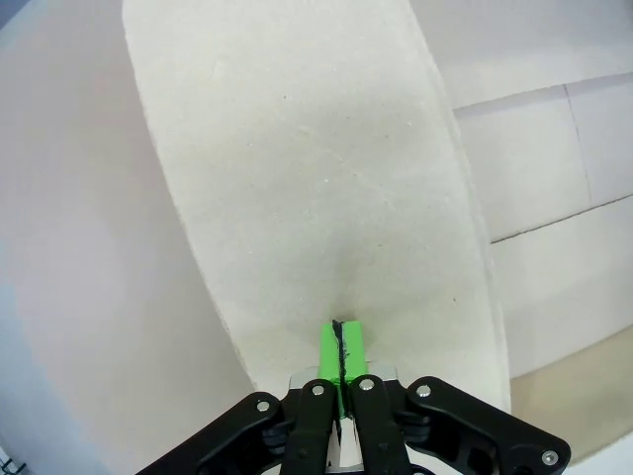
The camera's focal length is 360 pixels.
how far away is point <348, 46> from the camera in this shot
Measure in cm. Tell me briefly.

Point <348, 46> sits 13.0 cm from the camera.

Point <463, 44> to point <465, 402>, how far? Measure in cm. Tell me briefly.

Taking depth into account, point <463, 44> and point <465, 402> are 22.2 cm apart.

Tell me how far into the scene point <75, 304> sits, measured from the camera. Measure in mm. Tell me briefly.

Point <75, 304> appears at a camera distance of 298 mm.

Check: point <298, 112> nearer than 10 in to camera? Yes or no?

Yes.

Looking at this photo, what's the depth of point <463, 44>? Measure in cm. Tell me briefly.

From the viewpoint of this photo, point <463, 44> is 20.4 cm away.

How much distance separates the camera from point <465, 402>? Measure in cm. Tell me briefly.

From the lens, point <465, 402> is about 9.5 cm away.

